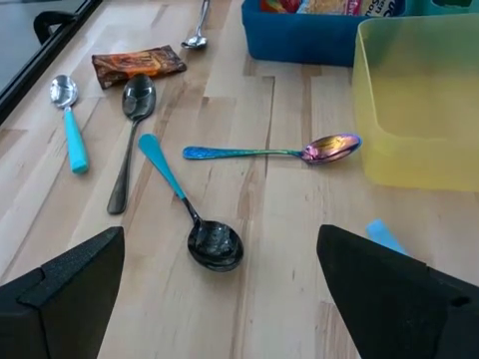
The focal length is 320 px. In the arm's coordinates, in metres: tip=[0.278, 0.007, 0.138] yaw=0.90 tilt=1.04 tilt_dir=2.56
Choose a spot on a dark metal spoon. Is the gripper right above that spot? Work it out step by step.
Dark metal spoon: at (140, 91)
Spot straight below the gripper: (239, 345)
Gap right in the picture ~ -0.095 m
Gap up in the picture ~ 0.284 m
Picture right, in the arm's axes = (cos(yaw), sin(yaw)) = (cos(0.90), sin(0.90)) = (0.622, 0.783)
Picture up, in the arm's axes = (-sin(yaw), cos(yaw)) = (-0.783, 0.622)
Move = gap right * picture right + gap up * picture up = -0.095 * (0.622, 0.783) + 0.284 * (-0.783, 0.622) = (-0.281, 0.102) m
New position = tip + move = (0.278, 0.007) + (-0.281, 0.102) = (-0.003, 0.109) m
Distance to move = sqrt((-0.281)**2 + 0.102**2) = 0.299 m
Lined up (within 0.02 m)? 0.299 >= 0.02, so no
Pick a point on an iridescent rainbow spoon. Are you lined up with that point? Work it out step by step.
Iridescent rainbow spoon: at (332, 148)
Spot straight below the gripper: (239, 345)
Gap right in the picture ~ 0.105 m
Gap up in the picture ~ 0.167 m
Picture right, in the arm's axes = (cos(yaw), sin(yaw)) = (cos(0.90), sin(0.90)) = (0.622, 0.783)
Picture up, in the arm's axes = (-sin(yaw), cos(yaw)) = (-0.783, 0.622)
Move = gap right * picture right + gap up * picture up = 0.105 * (0.622, 0.783) + 0.167 * (-0.783, 0.622) = (-0.065, 0.186) m
New position = tip + move = (0.278, 0.007) + (-0.065, 0.186) = (0.213, 0.193) m
Distance to move = sqrt((-0.065)**2 + 0.186**2) = 0.197 m
Lined up (within 0.02 m)? 0.197 >= 0.02, so no
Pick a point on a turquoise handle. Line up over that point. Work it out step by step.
Turquoise handle: at (148, 144)
Spot straight below the gripper: (239, 345)
Gap right in the picture ~ -0.084 m
Gap up in the picture ~ 0.212 m
Picture right, in the arm's axes = (cos(yaw), sin(yaw)) = (cos(0.90), sin(0.90)) = (0.622, 0.783)
Picture up, in the arm's axes = (-sin(yaw), cos(yaw)) = (-0.783, 0.622)
Move = gap right * picture right + gap up * picture up = -0.084 * (0.622, 0.783) + 0.212 * (-0.783, 0.622) = (-0.218, 0.066) m
New position = tip + move = (0.278, 0.007) + (-0.218, 0.066) = (0.060, 0.073) m
Distance to move = sqrt((-0.218)**2 + 0.066**2) = 0.228 m
Lined up to begin with (within 0.02 m)? 0.228 >= 0.02, so no
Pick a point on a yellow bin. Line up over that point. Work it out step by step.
Yellow bin: at (432, 63)
Spot straight below the gripper: (239, 345)
Gap right in the picture ~ 0.249 m
Gap up in the picture ~ 0.286 m
Picture right, in the arm's axes = (cos(yaw), sin(yaw)) = (cos(0.90), sin(0.90)) = (0.622, 0.783)
Picture up, in the arm's axes = (-sin(yaw), cos(yaw)) = (-0.783, 0.622)
Move = gap right * picture right + gap up * picture up = 0.249 * (0.622, 0.783) + 0.286 * (-0.783, 0.622) = (-0.069, 0.373) m
New position = tip + move = (0.278, 0.007) + (-0.069, 0.373) = (0.209, 0.380) m
Distance to move = sqrt((-0.069)**2 + 0.373**2) = 0.379 m
Lined up to begin with (within 0.02 m)? 0.379 >= 0.02, so no
